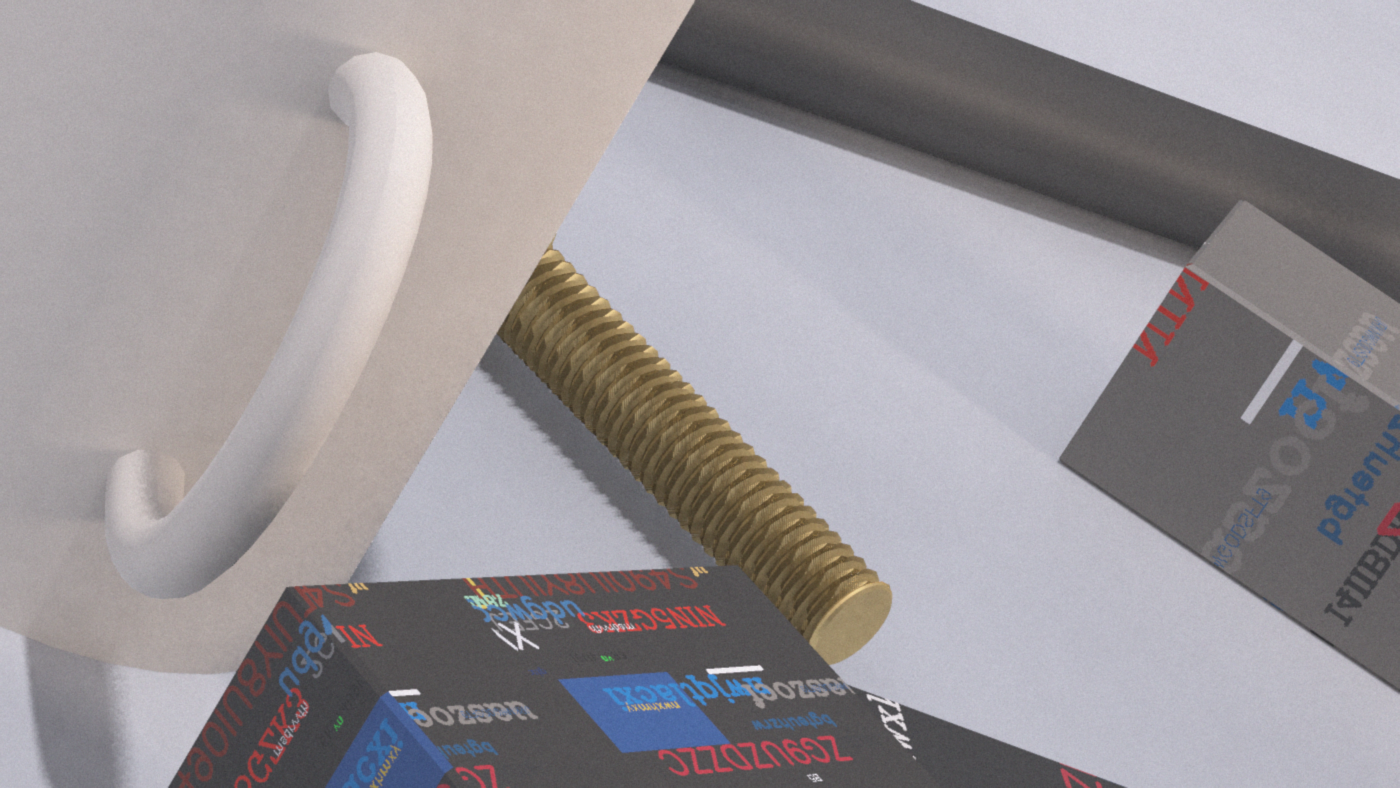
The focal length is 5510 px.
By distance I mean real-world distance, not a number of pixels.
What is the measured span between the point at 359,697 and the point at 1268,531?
322mm

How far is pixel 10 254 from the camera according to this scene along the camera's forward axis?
681mm

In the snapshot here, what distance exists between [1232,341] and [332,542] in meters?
0.221

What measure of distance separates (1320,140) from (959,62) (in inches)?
5.95

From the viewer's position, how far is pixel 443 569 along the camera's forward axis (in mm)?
772

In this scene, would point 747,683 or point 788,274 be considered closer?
point 747,683

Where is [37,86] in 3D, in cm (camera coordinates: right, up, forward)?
(-8.1, 3.8, 67.4)

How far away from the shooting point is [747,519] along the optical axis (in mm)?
795

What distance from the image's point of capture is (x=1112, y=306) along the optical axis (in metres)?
0.972

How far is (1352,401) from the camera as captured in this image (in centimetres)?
88.7

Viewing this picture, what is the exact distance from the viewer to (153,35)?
666 millimetres

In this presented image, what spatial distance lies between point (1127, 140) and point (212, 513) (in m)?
0.359

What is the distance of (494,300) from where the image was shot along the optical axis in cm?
70.4

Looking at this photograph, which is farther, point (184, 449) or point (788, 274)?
point (788, 274)

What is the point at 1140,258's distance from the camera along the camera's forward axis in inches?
39.24

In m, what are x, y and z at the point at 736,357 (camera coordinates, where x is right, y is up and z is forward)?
(0.006, 0.006, 0.877)
